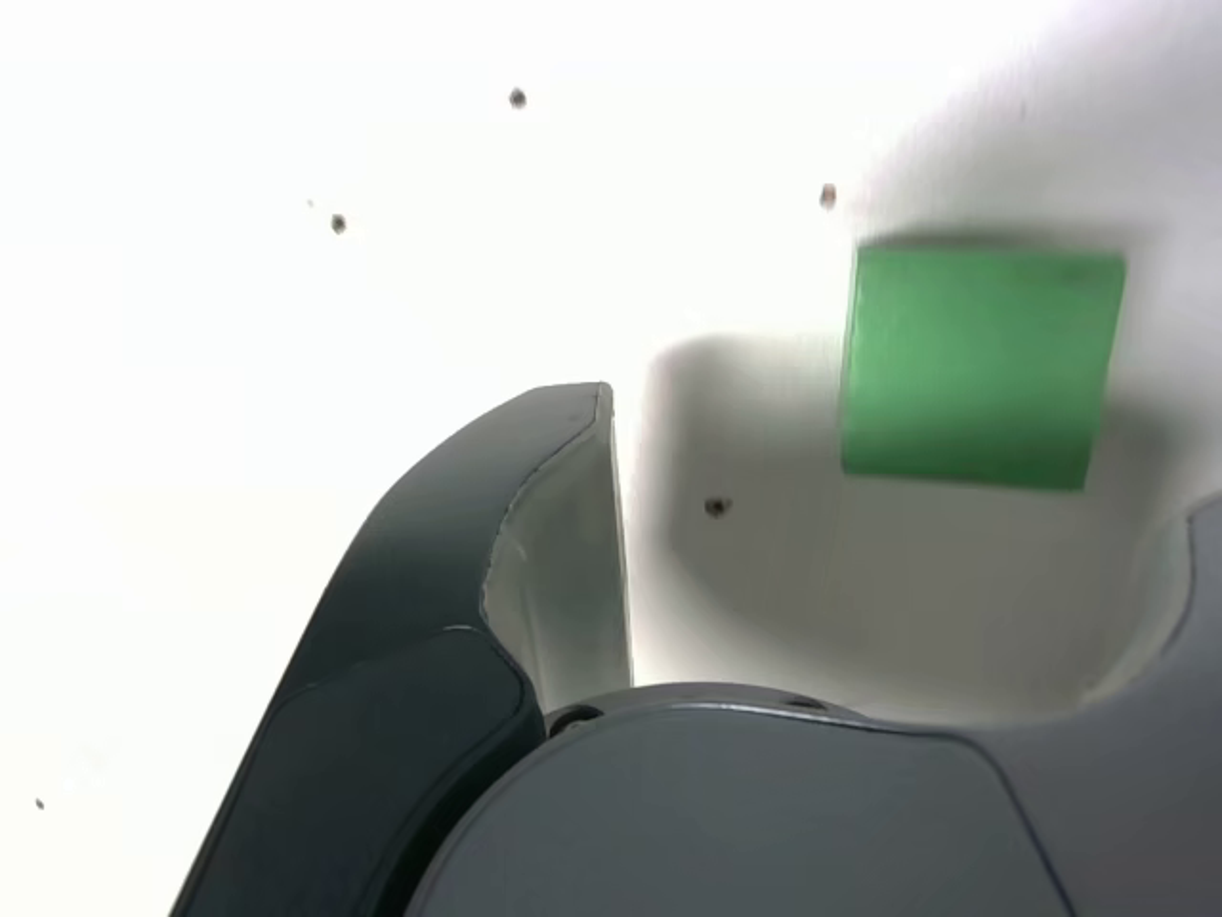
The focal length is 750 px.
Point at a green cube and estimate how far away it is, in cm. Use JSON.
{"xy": [978, 348], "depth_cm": 14.5}
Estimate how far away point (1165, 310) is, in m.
0.146
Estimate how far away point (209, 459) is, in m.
0.230
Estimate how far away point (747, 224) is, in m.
0.164
